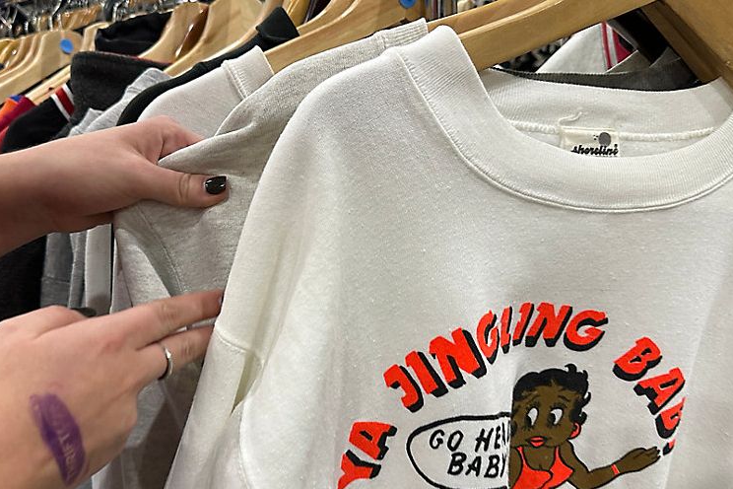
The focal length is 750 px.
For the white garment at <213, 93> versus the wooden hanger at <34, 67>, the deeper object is the wooden hanger.
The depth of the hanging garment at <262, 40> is 73.9 centimeters.
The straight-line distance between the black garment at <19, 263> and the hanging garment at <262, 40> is 33.6 centimeters.
